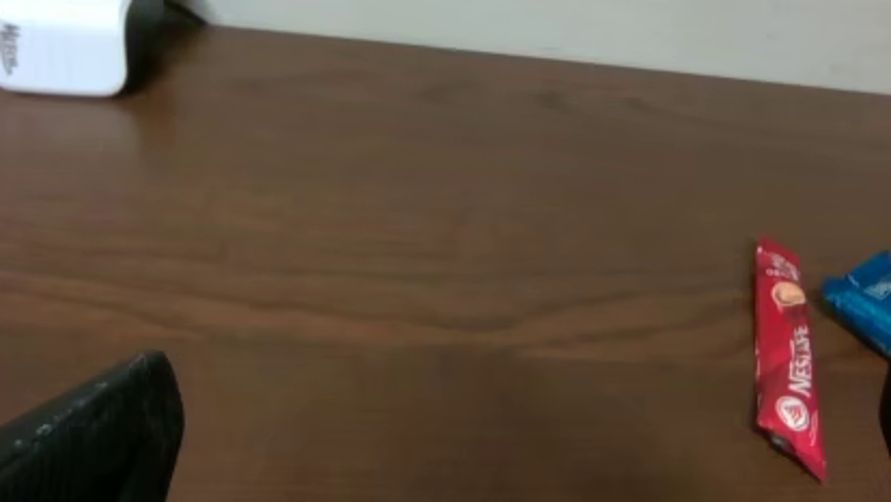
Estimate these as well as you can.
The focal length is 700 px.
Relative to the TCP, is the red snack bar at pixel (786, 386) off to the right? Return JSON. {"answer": true}
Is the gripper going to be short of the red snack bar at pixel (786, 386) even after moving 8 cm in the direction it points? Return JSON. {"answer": true}
